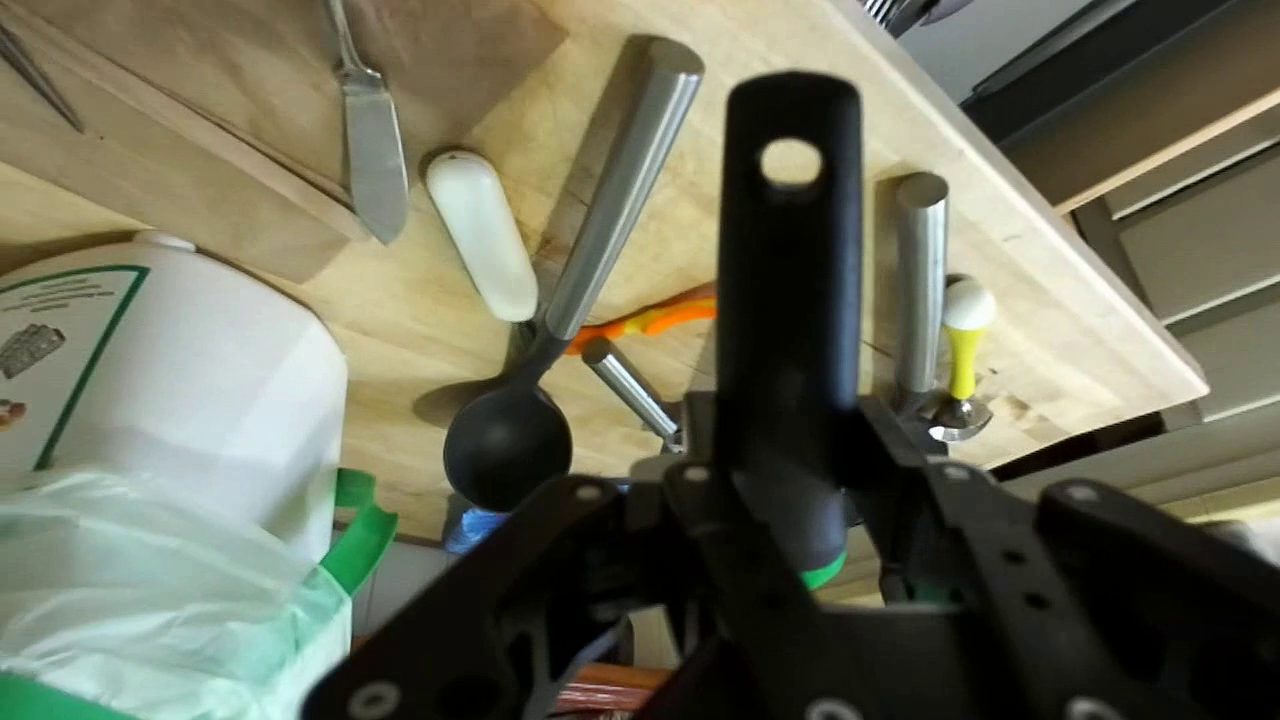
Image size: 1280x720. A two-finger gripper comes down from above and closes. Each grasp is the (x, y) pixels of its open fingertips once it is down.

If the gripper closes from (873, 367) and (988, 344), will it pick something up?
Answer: Yes

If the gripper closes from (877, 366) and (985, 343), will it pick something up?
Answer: Yes

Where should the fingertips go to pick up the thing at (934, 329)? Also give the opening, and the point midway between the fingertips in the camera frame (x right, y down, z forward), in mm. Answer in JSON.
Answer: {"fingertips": [[872, 336], [1000, 309]], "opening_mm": 68, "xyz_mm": [163, -22, 412]}

